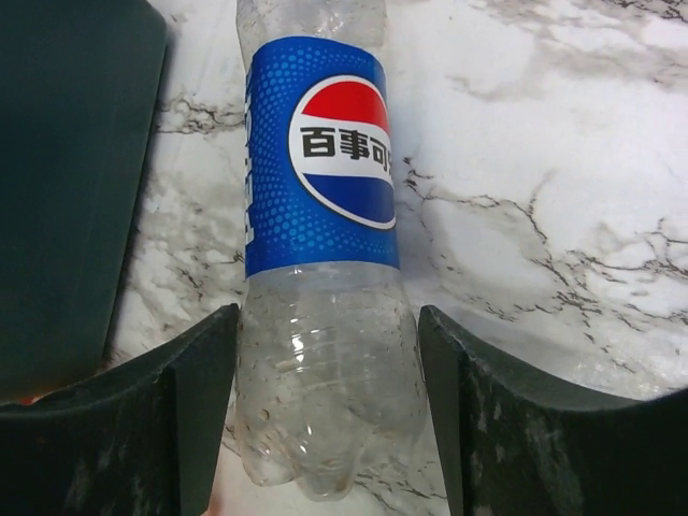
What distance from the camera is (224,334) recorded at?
0.127m

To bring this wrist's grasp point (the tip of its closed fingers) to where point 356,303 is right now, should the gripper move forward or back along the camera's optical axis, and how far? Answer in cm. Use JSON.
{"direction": "back", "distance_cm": 2.6}

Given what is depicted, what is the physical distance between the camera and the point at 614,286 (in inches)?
5.66

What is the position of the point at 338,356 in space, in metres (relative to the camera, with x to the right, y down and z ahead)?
(-0.003, 0.027, 0.118)

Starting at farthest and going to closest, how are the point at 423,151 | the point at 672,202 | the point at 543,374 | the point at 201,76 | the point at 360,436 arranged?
the point at 201,76 > the point at 423,151 > the point at 672,202 > the point at 360,436 > the point at 543,374

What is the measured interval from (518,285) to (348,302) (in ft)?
0.233

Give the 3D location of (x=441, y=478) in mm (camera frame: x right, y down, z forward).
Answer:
(35, 82, 157)

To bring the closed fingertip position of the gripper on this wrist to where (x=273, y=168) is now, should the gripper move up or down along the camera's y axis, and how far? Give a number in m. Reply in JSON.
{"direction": "up", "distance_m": 0.048}

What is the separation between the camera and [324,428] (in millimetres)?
114

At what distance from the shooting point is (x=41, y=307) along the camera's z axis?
184 mm

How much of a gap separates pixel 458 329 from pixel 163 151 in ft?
0.631

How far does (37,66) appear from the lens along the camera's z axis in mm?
169

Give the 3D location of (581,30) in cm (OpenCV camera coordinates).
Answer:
(8.9, -8.8, 15.8)

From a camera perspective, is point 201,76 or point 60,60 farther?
point 201,76

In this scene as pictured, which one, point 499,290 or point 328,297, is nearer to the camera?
point 328,297

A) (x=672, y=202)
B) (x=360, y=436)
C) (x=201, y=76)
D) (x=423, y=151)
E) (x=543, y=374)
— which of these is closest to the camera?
(x=543, y=374)

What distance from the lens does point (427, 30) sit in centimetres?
18.2

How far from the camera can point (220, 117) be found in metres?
0.219

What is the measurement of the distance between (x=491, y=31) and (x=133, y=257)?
0.208 meters

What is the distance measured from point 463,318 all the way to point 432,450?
0.052 m

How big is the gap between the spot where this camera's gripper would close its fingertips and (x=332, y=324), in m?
0.029

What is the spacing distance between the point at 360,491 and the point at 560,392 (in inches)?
4.83

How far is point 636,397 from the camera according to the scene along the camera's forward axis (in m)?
0.138

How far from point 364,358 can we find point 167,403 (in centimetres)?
5.4

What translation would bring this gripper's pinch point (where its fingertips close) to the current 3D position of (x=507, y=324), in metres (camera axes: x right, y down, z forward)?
(0.065, 0.004, 0.006)

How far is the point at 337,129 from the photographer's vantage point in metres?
0.130

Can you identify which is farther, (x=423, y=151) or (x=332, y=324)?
(x=423, y=151)
